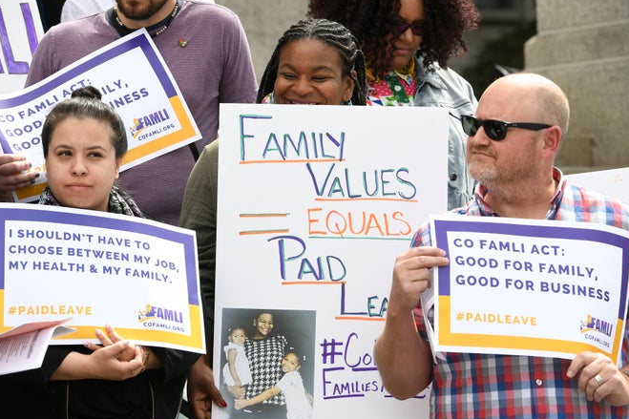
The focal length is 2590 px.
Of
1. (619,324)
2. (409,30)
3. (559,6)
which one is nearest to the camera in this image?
(619,324)

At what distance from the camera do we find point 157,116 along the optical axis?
9422mm

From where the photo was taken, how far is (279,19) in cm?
1772

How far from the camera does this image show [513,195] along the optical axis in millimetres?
7638

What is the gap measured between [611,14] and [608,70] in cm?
41

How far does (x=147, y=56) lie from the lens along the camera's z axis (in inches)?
377

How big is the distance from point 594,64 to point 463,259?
10.4 metres

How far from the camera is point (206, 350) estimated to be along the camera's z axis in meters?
8.37

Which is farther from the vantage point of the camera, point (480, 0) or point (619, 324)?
point (480, 0)

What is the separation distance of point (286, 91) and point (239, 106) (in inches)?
16.5

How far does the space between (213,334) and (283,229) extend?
42 cm

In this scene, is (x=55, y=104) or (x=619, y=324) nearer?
(x=619, y=324)

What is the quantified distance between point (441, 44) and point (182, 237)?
2.89 metres

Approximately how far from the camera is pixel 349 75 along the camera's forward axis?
922 cm

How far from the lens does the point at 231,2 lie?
57.2ft

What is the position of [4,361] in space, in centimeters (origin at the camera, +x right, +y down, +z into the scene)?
(-84, 41, 698)

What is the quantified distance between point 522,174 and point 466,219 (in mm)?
308

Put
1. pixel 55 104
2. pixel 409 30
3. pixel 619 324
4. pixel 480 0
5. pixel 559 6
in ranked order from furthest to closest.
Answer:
1. pixel 480 0
2. pixel 559 6
3. pixel 409 30
4. pixel 55 104
5. pixel 619 324

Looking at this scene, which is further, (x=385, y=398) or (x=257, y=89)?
(x=257, y=89)

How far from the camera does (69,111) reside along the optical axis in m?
8.16

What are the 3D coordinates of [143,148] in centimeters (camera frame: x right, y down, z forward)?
(-61, -22, 933)

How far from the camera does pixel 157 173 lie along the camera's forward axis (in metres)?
9.47

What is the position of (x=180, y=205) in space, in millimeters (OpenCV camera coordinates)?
(-498, -14, 9663)
